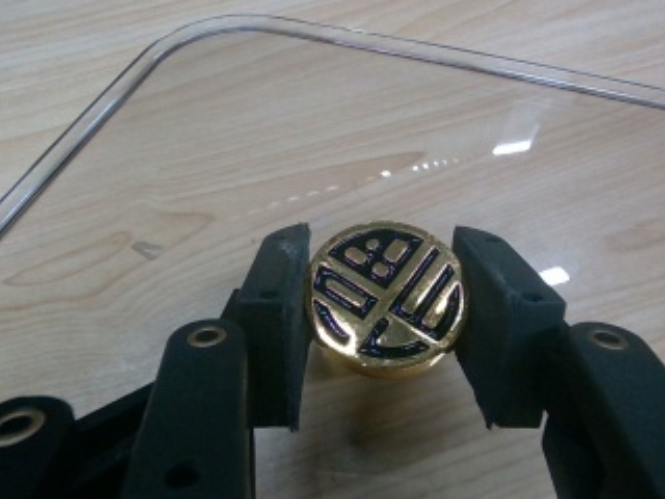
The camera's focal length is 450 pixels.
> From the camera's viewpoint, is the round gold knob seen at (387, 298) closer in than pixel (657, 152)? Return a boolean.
True
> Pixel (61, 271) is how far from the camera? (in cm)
13.4 cm.
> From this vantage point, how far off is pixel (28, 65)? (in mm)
190 mm.
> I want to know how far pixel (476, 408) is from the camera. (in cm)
10.8 cm.
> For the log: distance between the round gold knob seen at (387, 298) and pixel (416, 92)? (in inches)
4.7 in.
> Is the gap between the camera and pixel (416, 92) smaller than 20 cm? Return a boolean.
True
